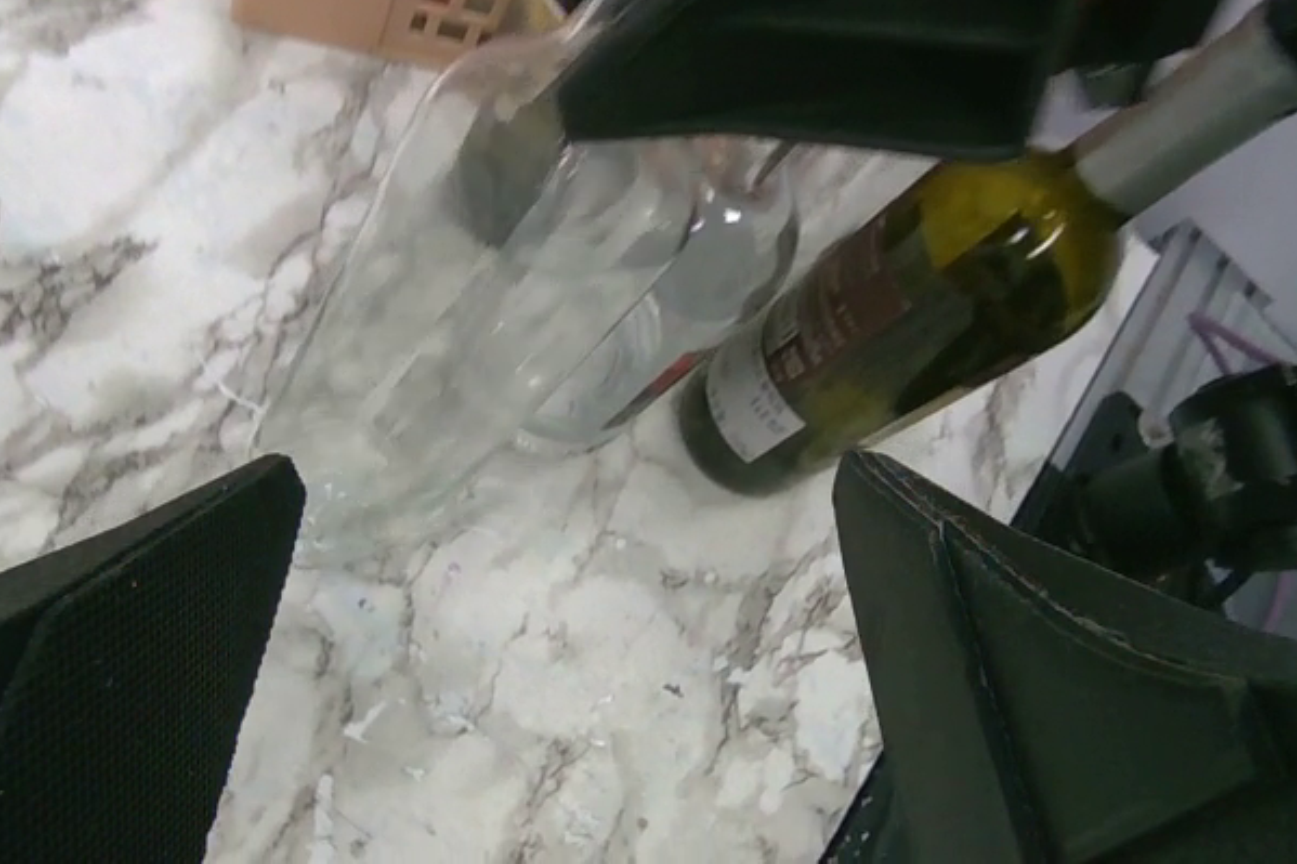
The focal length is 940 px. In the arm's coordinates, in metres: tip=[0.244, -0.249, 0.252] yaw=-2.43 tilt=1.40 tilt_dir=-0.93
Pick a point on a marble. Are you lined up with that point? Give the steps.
Marble: at (31, 176)
Where the gripper would land if lowered vertically: (327, 707)
Error right in the picture ~ -0.146 m
Error up in the picture ~ 0.192 m
Picture right, in the arm's axes = (cos(yaw), sin(yaw)) = (cos(-2.43), sin(-2.43)) = (-0.757, -0.653)
Picture up, in the arm's axes = (-sin(yaw), cos(yaw)) = (0.653, -0.757)
Move = error right * picture right + error up * picture up = -0.146 * (-0.757, -0.653) + 0.192 * (0.653, -0.757) = (0.236, -0.050) m
New position = tip + move = (0.244, -0.249) + (0.236, -0.050) = (0.480, -0.299) m
Distance to move = sqrt(0.236**2 + (-0.050)**2) = 0.241 m
Lined up (within 0.02 m)? 0.241 >= 0.02, so no
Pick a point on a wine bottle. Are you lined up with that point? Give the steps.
Wine bottle: at (962, 284)
Where the gripper would land if lowered vertically: (327, 707)
Error right in the picture ~ 0.159 m
Error up in the picture ~ 0.114 m
Picture right, in the arm's axes = (cos(yaw), sin(yaw)) = (cos(-2.43), sin(-2.43)) = (-0.757, -0.653)
Picture up, in the arm's axes = (-sin(yaw), cos(yaw)) = (0.653, -0.757)
Move = error right * picture right + error up * picture up = 0.159 * (-0.757, -0.653) + 0.114 * (0.653, -0.757) = (-0.046, -0.190) m
New position = tip + move = (0.244, -0.249) + (-0.046, -0.190) = (0.198, -0.439) m
Distance to move = sqrt((-0.046)**2 + (-0.190)**2) = 0.195 m
Lined up (within 0.02 m)? 0.195 >= 0.02, so no
